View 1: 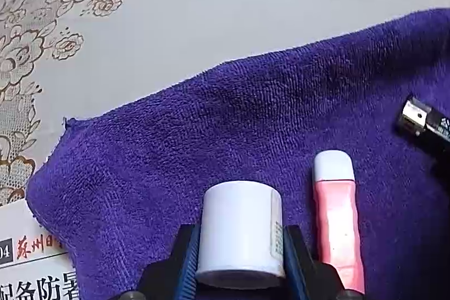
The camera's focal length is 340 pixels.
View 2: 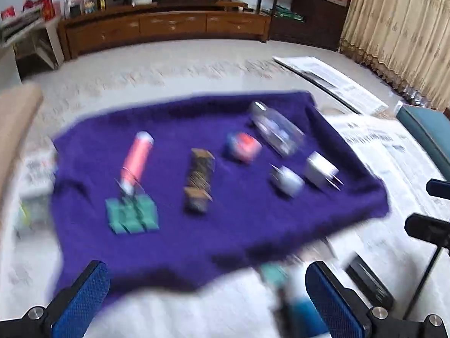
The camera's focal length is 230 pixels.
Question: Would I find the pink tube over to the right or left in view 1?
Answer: right

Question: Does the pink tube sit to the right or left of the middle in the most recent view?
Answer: left

